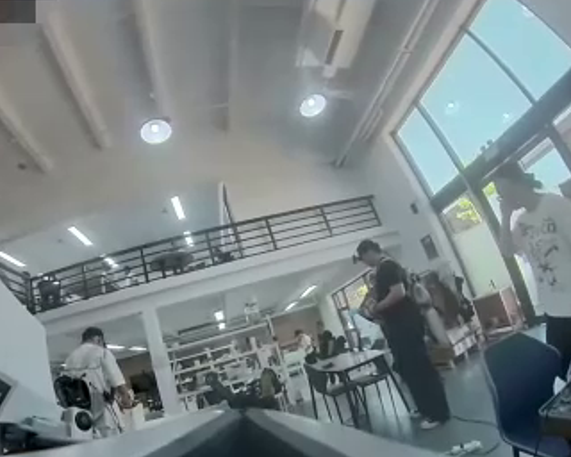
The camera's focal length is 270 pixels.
Out of pixel (177, 352) and pixel (184, 191), the one further from the camera is pixel (184, 191).
Out of pixel (464, 154) and pixel (111, 143), the one further from the camera is pixel (111, 143).
Out of pixel (463, 400) and pixel (31, 182), the one further from the camera is pixel (31, 182).
The camera sees pixel (134, 120) at a depth of 4.96 m.
The direct distance between pixel (464, 154) and pixel (184, 191) works out to 5.25 m.
